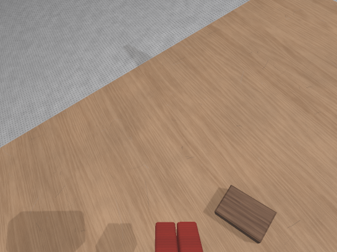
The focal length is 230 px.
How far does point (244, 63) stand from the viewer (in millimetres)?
295

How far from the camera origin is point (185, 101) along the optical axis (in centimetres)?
28.3

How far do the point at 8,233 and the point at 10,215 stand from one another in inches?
0.76

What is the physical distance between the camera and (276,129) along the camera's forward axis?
0.800 ft

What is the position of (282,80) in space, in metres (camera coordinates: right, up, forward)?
(0.131, 0.053, 0.272)

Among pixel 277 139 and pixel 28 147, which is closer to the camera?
pixel 277 139

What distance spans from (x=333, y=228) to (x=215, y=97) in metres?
0.17

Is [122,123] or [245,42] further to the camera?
[245,42]

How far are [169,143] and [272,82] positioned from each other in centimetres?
13.9

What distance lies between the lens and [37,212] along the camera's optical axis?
0.25 metres

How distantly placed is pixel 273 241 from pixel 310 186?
0.06 metres

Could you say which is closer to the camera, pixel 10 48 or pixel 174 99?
pixel 174 99

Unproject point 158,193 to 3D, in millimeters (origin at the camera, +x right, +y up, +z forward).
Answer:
(-10, -69, 233)

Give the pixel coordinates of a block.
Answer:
(245, 214)

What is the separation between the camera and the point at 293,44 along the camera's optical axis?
29.4 cm

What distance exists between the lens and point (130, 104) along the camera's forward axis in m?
0.30

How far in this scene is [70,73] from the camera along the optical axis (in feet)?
5.10

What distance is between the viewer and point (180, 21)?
1.59 m
